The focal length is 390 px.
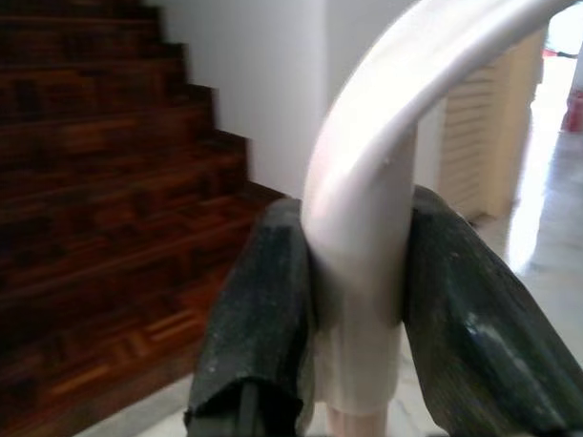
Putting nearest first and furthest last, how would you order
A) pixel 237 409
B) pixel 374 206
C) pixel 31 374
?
pixel 374 206 < pixel 237 409 < pixel 31 374

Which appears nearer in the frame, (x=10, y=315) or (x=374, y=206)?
(x=374, y=206)

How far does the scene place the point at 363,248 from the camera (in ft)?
0.221

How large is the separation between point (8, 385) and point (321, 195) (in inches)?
43.36

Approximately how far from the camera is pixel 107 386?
87.0 centimetres

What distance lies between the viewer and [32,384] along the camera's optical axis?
0.881m

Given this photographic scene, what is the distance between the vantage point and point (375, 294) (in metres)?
0.074

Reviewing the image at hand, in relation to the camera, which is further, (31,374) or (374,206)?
(31,374)

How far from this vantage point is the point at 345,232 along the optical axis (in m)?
0.066

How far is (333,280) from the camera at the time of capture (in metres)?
0.073

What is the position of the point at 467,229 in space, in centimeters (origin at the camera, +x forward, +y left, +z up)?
(7.0, -3.2, -0.2)

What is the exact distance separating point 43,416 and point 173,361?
0.891ft

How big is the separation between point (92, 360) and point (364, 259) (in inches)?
40.47

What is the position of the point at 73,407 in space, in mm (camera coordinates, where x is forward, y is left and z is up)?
(844, 466, -405)

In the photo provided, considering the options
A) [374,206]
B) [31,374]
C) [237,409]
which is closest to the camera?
[374,206]

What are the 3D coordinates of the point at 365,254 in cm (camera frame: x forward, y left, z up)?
(6.8, -1.3, -0.6)

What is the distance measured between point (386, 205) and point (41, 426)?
1032 mm

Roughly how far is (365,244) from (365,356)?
0.109ft

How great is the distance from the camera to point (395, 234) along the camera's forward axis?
68 millimetres

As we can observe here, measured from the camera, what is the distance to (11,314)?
3.091 feet

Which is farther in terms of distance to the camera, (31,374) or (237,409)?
(31,374)

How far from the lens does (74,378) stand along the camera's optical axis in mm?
885
